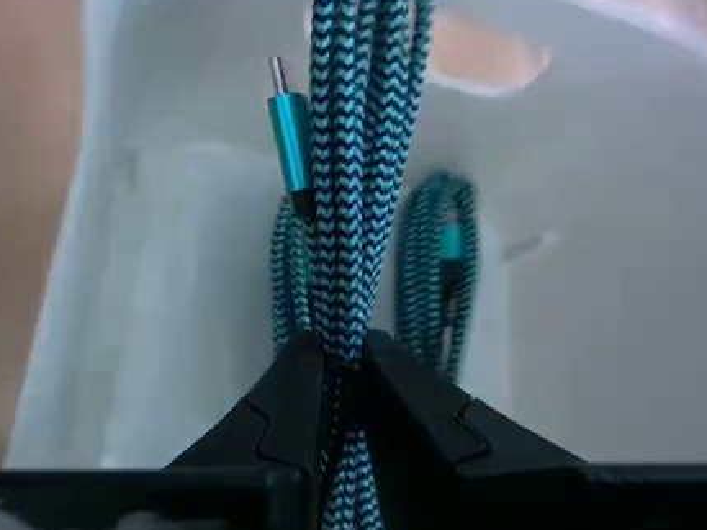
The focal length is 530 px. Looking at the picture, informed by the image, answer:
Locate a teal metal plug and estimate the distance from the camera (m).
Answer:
(288,118), 0.096 m

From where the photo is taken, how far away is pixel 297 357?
0.297ft

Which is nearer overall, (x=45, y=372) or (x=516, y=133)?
(x=45, y=372)

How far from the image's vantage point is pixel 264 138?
0.169 m

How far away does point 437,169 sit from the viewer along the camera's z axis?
19.1 cm

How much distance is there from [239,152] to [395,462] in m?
0.114

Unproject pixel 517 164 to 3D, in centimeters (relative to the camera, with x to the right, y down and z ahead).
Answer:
(6.0, -3.7, 20.5)

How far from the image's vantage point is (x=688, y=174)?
9.51 inches

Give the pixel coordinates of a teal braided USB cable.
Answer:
(349, 174)

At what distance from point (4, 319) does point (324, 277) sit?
0.092 metres

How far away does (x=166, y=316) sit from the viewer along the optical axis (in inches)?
5.51

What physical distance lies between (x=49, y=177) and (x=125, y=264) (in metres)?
0.033

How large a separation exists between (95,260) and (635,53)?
0.243 meters

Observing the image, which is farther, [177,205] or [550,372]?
[550,372]

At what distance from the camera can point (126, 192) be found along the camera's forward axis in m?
0.148

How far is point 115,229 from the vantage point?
0.144 metres

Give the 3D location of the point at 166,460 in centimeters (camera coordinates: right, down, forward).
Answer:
(-4.8, 5.0, 13.2)

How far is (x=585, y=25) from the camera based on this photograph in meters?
0.243

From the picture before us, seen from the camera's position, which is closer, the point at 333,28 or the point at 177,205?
the point at 333,28
